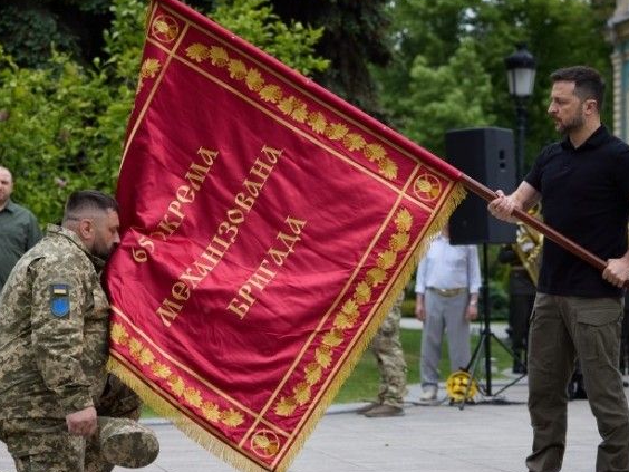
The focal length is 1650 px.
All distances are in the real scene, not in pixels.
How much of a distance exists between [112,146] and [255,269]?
10.4m

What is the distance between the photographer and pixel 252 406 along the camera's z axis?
7962 millimetres

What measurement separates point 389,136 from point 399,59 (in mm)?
22514

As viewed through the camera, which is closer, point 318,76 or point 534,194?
point 534,194

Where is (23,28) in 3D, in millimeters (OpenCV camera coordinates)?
(-4449, -3177, 25295)

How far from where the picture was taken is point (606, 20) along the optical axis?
5421 cm

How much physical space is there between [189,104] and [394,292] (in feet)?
4.51

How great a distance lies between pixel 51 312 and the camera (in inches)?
296

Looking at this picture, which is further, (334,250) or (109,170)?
(109,170)

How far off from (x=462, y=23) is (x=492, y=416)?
4823 centimetres

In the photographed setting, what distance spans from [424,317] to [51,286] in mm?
10536

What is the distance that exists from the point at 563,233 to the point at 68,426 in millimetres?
3092

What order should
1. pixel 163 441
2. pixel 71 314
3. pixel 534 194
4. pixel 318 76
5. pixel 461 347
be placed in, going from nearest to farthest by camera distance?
pixel 71 314, pixel 534 194, pixel 163 441, pixel 461 347, pixel 318 76

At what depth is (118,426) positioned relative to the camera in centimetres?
781

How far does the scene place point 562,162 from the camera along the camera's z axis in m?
9.19

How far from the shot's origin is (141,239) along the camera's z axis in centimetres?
806

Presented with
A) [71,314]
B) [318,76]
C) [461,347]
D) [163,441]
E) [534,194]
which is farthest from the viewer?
[318,76]

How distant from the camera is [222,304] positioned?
797cm

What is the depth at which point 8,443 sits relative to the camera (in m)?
7.80

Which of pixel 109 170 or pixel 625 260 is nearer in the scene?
pixel 625 260

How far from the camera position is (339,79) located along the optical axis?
27461 mm

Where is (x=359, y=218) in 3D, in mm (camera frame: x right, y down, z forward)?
(223, -88, 8183)

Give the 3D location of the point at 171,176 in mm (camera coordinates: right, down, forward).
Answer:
(-702, -290, 8102)
